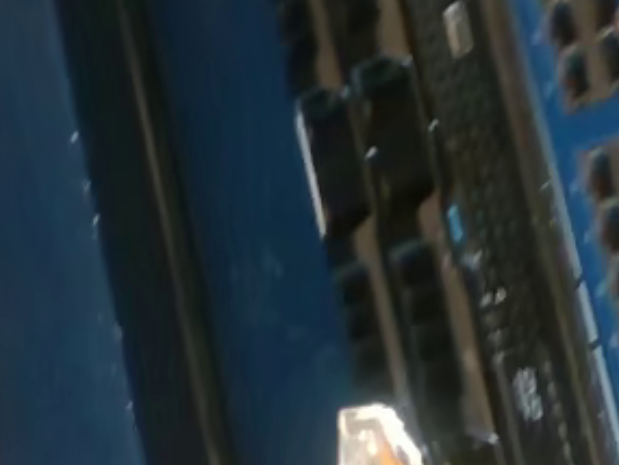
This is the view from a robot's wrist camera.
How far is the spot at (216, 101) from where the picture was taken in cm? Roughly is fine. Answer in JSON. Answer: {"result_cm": 50}
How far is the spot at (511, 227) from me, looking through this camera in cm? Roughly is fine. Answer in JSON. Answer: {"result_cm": 35}
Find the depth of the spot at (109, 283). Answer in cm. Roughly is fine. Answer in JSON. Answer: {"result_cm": 52}
